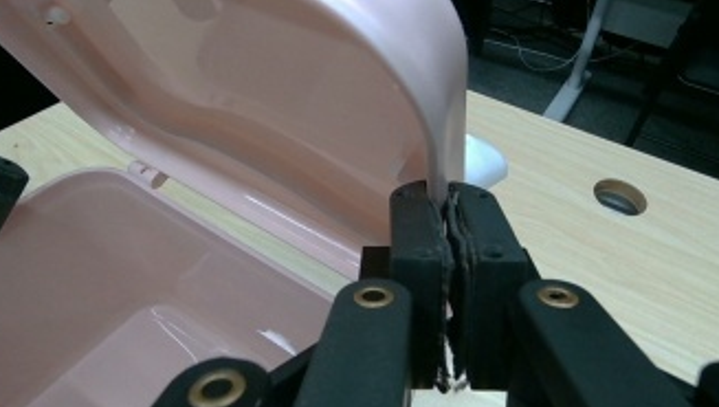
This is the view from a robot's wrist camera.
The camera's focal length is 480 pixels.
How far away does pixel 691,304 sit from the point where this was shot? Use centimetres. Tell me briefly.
Around 35.1cm.
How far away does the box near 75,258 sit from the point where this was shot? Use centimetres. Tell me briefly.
Around 28.7cm.
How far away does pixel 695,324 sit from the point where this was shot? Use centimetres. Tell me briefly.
Around 34.0cm.
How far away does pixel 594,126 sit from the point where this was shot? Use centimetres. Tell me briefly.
Around 152.2cm.
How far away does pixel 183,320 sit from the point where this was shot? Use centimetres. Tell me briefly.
Around 34.5cm.
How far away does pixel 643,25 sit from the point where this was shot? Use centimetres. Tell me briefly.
Around 140.7cm.
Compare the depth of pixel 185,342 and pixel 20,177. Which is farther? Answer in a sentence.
Pixel 185,342 is further away.
